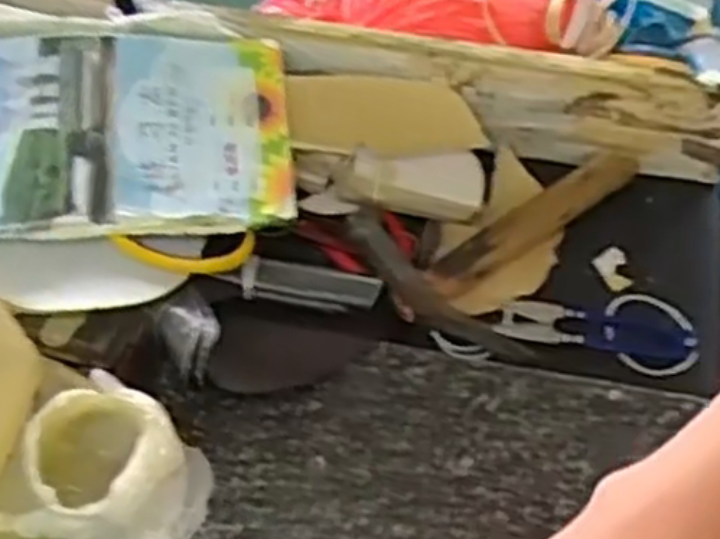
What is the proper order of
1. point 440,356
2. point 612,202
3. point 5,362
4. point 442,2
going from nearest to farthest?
point 5,362
point 440,356
point 612,202
point 442,2

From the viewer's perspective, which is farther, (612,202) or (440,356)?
(612,202)

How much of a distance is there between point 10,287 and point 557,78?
13.94 inches

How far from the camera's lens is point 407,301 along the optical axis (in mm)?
628

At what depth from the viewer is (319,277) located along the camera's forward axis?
63.4cm

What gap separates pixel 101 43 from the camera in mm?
646

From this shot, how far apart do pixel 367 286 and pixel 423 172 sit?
0.08 m

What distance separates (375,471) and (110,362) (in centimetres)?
16.1

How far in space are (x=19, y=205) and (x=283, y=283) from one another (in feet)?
0.53

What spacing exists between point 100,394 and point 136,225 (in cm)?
10.8

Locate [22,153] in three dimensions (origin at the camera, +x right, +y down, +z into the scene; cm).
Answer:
(-19.9, -6.8, 60.6)

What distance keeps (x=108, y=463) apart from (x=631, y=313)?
0.33 metres

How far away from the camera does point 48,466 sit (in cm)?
53.8

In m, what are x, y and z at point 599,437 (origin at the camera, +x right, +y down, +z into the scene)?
(0.134, 0.094, 0.588)

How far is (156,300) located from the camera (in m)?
0.59

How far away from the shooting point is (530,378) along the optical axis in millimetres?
608

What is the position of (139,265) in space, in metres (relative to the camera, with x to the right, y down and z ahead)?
(-0.127, -0.002, 0.595)

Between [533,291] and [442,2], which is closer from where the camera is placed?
[533,291]

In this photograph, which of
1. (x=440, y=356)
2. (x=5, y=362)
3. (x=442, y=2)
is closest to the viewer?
(x=5, y=362)

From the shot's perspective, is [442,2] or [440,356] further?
[442,2]

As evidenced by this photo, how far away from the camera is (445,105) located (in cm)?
68.3

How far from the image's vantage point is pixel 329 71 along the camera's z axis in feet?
2.24

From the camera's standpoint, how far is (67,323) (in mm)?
574
